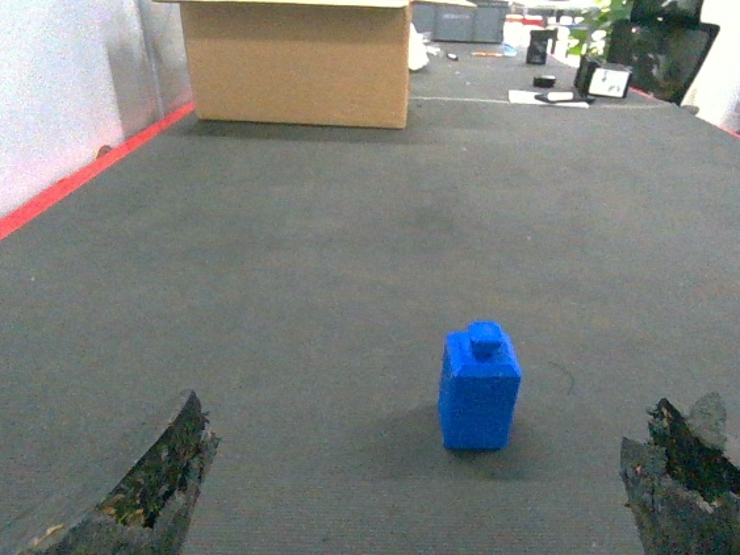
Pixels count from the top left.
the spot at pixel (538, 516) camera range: 33.2 cm.
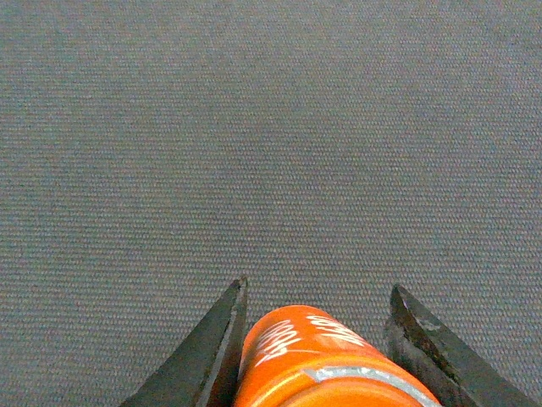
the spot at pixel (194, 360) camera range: 6.6 cm.
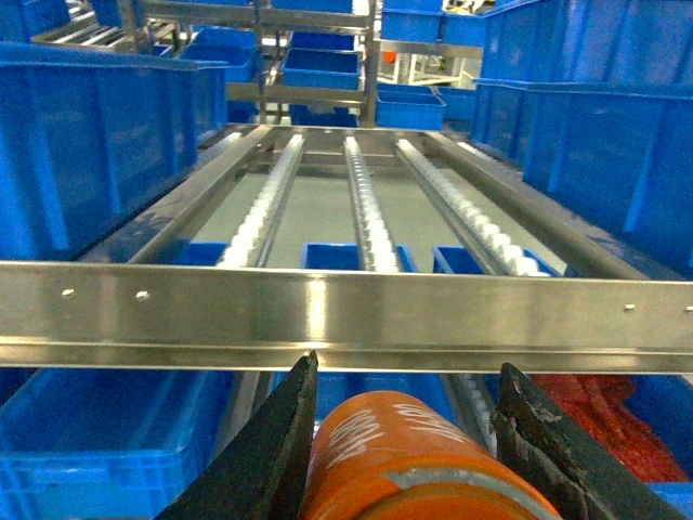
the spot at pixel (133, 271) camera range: 34.3 cm.
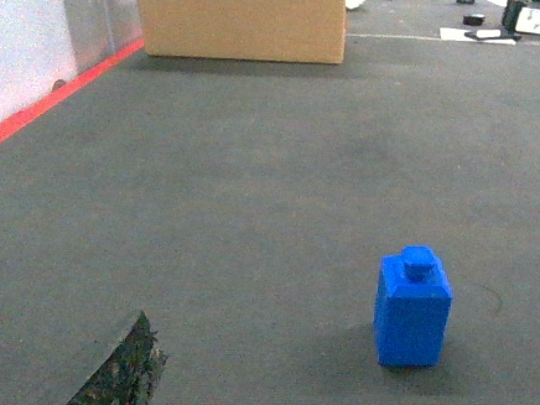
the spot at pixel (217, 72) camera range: 110.9 cm.
